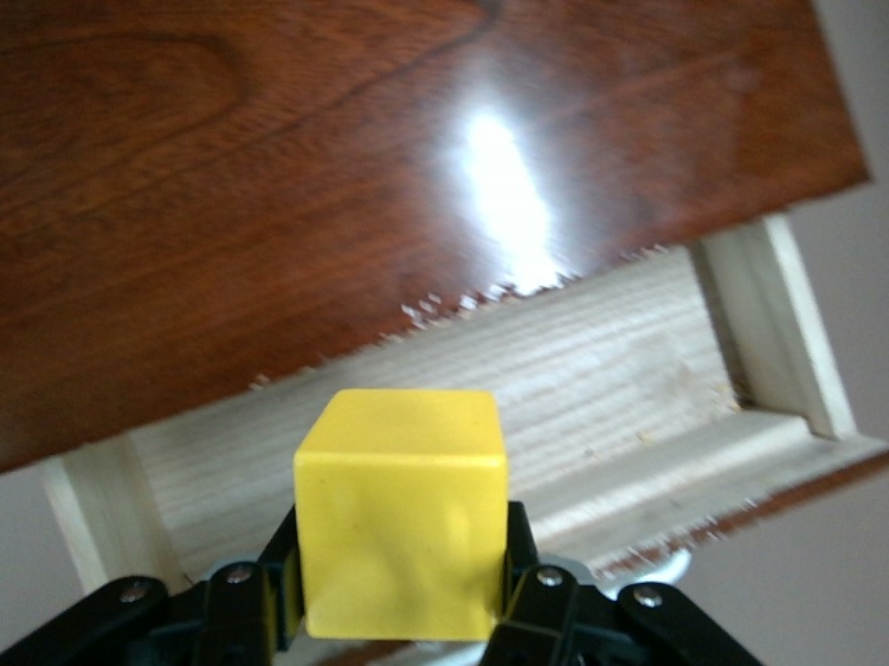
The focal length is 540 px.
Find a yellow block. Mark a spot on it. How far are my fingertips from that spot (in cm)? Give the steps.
Where the fingertips would meet: pixel (412, 530), depth ~ 16.4 cm
Yellow block: pixel (403, 475), depth ~ 11.9 cm
Ahead = object depth - fingertip depth = 11.9 - 16.4 = -4.5 cm
Right of the fingertips ~ 0.1 cm
Down from the fingertips ~ -2.9 cm
Straight-line distance = sqrt(ahead**2 + right**2 + down**2) = sqrt((-4.5)**2 + 0.1**2 + (-2.9)**2) = 5.4 cm
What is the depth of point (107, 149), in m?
0.173
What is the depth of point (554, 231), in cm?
18.6
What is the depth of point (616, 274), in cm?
27.5
